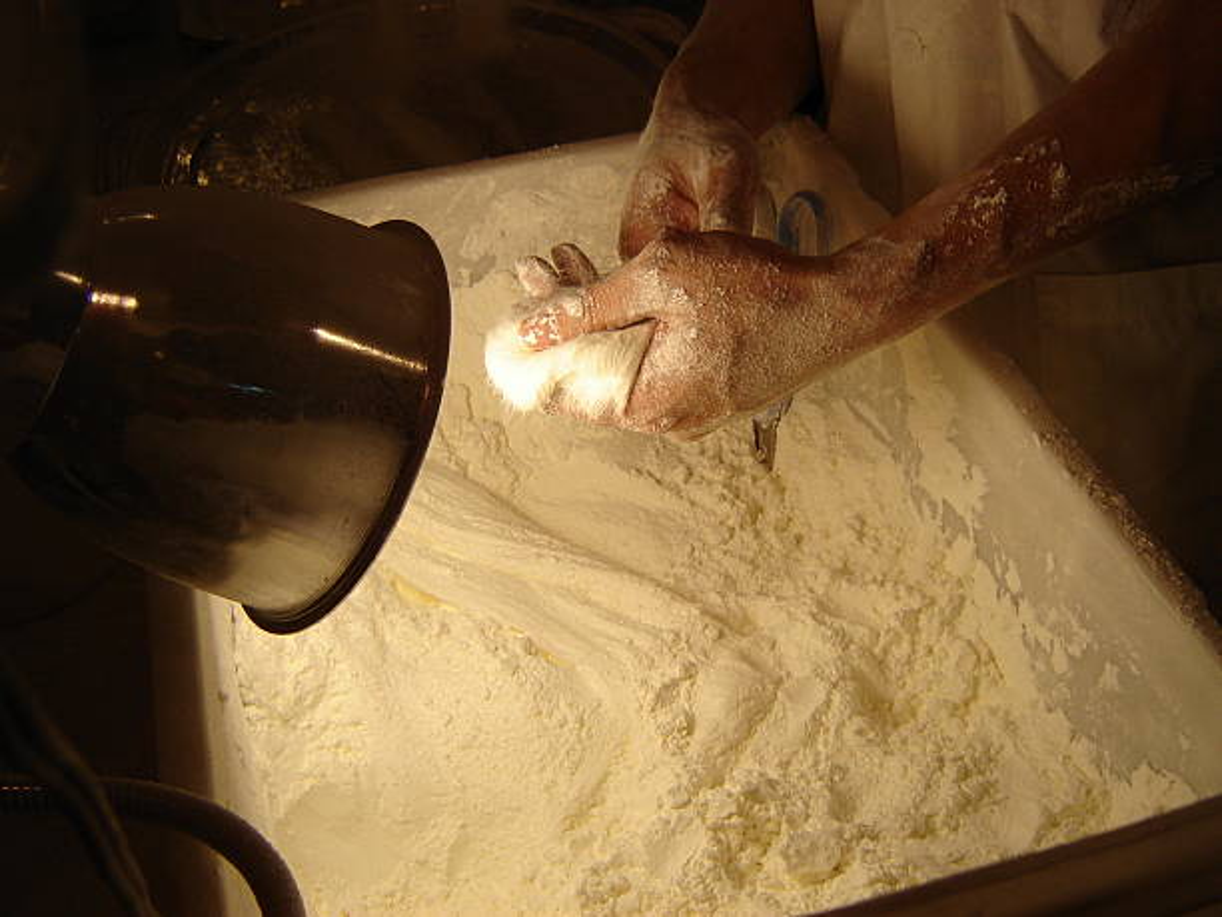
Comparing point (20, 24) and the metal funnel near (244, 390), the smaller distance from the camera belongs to point (20, 24).
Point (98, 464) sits 693 millimetres from the camera.
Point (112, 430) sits 692 millimetres from the camera.
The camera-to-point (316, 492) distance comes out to 754 millimetres.
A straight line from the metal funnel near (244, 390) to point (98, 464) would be 77 millimetres long.
